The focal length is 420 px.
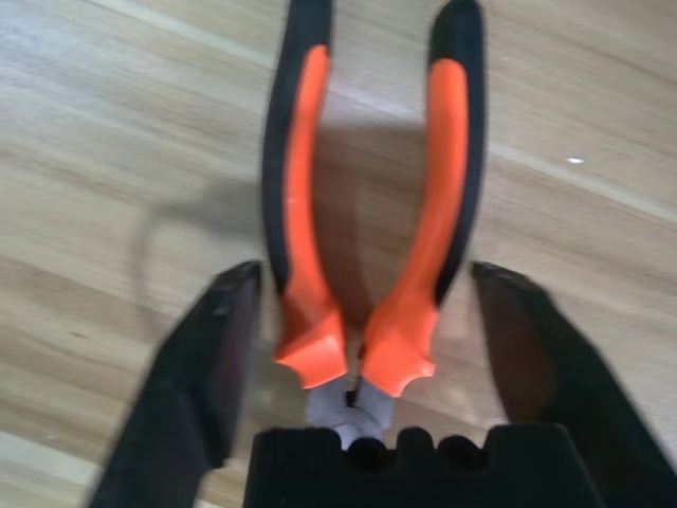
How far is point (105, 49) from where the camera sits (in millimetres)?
117

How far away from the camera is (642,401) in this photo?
0.396 ft

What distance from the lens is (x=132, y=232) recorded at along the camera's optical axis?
0.403 ft

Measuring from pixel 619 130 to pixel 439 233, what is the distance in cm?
5.8

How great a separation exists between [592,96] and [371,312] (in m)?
0.084

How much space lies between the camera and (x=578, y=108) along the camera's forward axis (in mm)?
112

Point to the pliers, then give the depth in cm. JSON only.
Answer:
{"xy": [447, 159], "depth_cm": 10.2}

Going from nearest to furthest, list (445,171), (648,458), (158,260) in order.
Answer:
(648,458) → (445,171) → (158,260)

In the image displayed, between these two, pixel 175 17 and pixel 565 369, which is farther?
pixel 175 17

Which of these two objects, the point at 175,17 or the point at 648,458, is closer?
the point at 648,458

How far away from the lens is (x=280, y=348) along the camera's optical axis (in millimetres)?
107

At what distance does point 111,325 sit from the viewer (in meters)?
0.127

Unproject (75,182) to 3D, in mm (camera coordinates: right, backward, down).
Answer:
(-76, -122, -21)

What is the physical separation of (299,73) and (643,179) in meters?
0.096

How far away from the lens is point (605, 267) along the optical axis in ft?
0.383

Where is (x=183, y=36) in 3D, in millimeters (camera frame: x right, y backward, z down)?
(-41, -115, -60)

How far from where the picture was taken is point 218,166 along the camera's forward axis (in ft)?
0.390

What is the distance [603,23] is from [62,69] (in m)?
0.148
